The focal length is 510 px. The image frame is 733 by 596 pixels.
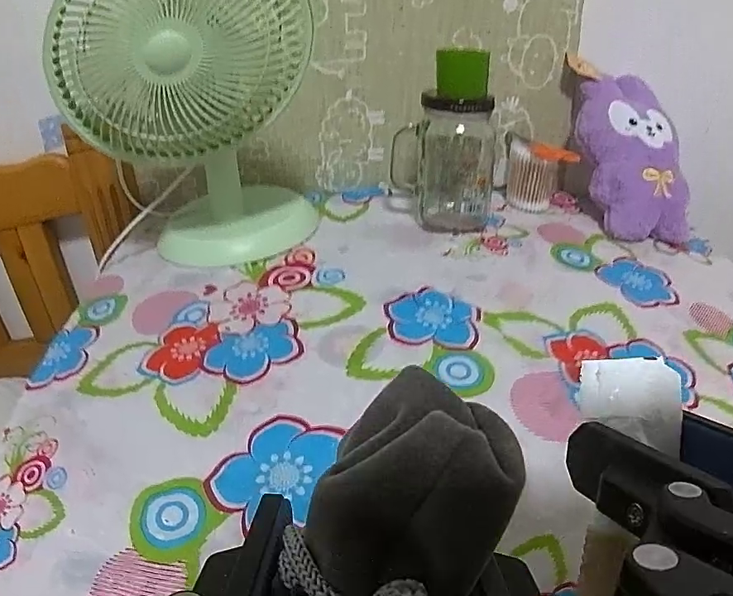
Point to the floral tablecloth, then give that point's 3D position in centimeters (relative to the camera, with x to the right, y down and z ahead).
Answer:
(275,330), at (-6.9, 2.4, 38.0)

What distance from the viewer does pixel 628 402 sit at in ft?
0.401

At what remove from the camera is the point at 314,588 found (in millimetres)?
74

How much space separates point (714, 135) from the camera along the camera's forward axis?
1.967 ft

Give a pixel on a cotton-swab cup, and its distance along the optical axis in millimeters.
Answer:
[531, 173], 551 millimeters

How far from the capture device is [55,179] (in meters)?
0.545

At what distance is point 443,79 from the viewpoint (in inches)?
17.87

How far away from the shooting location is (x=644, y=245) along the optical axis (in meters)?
0.512

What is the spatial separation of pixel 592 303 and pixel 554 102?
0.314m

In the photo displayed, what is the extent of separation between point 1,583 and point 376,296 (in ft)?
1.116

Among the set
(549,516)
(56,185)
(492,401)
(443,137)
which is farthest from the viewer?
(56,185)

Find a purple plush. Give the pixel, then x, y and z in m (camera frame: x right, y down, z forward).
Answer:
[639, 156], at (0.301, -0.168, 0.499)

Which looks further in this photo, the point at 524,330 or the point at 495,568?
the point at 524,330

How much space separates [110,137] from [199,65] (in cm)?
10.0

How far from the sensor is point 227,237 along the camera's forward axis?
0.476 meters

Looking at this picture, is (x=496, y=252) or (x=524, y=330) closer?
(x=524, y=330)

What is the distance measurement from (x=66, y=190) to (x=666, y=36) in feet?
2.603

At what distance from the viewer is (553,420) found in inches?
11.60

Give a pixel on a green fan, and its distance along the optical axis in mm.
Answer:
(192,82), 341 mm

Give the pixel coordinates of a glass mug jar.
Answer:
[457, 156]

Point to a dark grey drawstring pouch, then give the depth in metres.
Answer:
(415, 487), 0.073 metres

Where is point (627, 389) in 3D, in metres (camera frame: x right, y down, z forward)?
(0.071, 0.023, 0.123)

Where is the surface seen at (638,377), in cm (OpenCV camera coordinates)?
(7.4, 1.9, 12.4)
